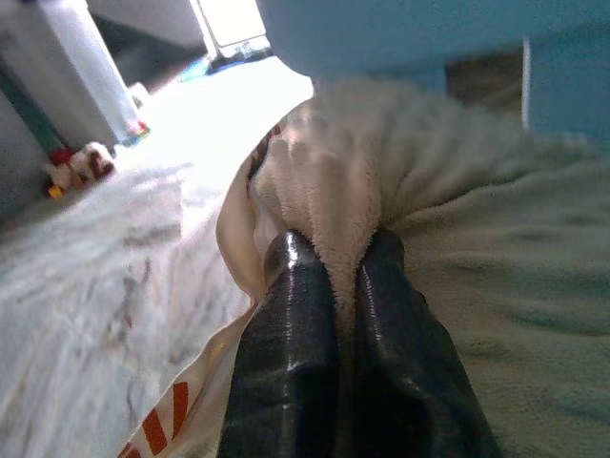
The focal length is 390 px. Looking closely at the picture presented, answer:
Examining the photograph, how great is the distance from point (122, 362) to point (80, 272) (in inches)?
14.89

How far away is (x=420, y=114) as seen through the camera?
17.3 cm

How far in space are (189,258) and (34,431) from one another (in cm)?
42.8

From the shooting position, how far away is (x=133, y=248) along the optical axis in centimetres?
102.4

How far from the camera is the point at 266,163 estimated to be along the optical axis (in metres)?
0.117

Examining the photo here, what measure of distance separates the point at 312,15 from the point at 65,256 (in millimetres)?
1140

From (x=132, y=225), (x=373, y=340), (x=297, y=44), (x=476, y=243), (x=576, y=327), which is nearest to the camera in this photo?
(x=373, y=340)

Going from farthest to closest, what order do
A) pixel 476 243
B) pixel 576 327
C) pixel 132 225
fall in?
pixel 132 225 → pixel 476 243 → pixel 576 327

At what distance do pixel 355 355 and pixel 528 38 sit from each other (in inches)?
8.33

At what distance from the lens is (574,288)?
0.090 metres

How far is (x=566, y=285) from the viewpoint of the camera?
0.300 ft

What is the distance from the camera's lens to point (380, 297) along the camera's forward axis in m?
0.066

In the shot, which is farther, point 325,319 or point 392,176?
point 392,176

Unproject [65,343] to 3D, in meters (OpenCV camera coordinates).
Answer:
(-0.530, 0.245, 0.836)

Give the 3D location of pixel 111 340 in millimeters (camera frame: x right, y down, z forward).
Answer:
(-415, 230, 806)

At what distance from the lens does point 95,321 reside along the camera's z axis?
85.8cm

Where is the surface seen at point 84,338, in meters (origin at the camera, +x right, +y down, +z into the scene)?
(-0.486, 0.233, 0.831)

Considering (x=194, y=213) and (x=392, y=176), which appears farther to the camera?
(x=194, y=213)

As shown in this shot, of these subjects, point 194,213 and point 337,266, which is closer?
point 337,266

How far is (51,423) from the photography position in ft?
2.277

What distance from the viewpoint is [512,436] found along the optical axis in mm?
72

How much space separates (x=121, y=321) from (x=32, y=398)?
0.662 ft

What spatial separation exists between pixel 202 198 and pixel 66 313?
1.450ft
